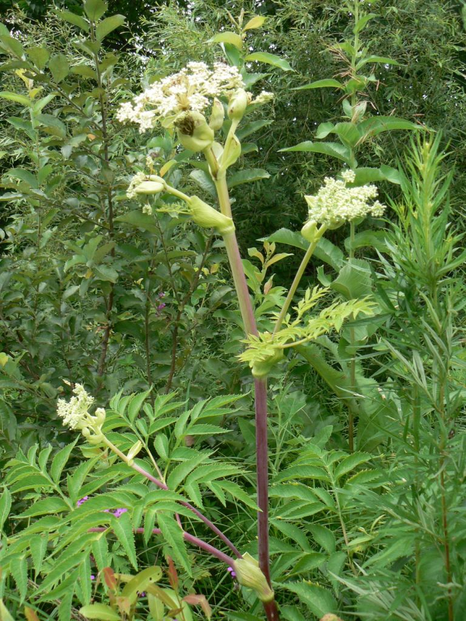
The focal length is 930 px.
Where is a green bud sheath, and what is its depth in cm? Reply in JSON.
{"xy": [253, 577], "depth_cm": 118.9}
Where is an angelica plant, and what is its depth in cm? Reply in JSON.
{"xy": [330, 208], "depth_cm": 106.7}
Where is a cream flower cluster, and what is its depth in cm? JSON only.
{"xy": [180, 94], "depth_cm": 106.1}
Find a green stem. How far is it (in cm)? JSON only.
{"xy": [298, 278], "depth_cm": 112.4}
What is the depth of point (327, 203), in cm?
106.7
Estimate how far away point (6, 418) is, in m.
1.65
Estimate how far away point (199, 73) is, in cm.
109.8
